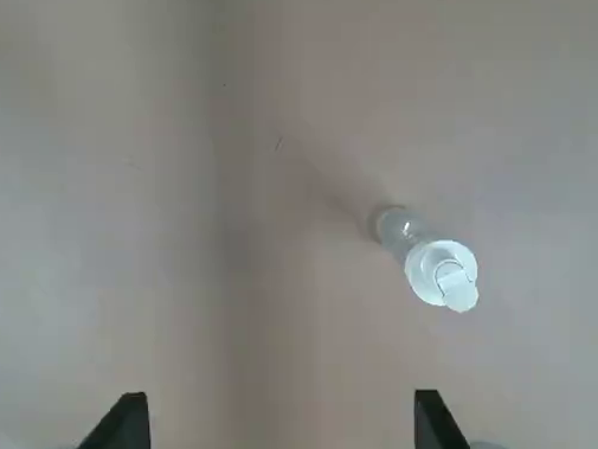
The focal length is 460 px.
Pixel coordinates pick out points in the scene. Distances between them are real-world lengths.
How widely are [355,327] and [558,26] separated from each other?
0.470 metres

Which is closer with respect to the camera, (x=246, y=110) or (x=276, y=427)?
(x=246, y=110)

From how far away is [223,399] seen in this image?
2.199 feet

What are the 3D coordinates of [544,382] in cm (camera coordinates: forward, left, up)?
(64.9, -35.6, -22.9)

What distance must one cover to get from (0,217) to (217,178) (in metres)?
0.305

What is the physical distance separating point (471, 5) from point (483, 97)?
0.372 feet

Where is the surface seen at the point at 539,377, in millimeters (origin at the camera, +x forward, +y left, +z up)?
(648, -349, -222)

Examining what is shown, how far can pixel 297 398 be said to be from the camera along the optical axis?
2.185 feet

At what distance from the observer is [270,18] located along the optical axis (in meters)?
0.577

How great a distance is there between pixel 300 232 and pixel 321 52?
23.4 cm

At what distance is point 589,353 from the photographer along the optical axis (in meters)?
0.639

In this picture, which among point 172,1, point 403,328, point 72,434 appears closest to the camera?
point 172,1

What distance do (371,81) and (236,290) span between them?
33.3 centimetres

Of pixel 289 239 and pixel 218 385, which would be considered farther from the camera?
pixel 218 385

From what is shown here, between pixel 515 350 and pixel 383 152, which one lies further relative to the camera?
pixel 515 350

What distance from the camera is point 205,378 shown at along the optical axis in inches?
26.19

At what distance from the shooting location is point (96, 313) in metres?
0.654

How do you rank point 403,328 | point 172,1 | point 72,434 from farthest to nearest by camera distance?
point 72,434, point 403,328, point 172,1

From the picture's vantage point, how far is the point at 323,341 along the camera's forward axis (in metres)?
0.649

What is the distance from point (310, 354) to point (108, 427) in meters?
0.557

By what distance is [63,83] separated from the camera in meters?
0.600

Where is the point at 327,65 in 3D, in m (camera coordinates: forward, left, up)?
(0.585, -0.036, 0.201)

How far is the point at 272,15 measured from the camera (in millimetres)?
577
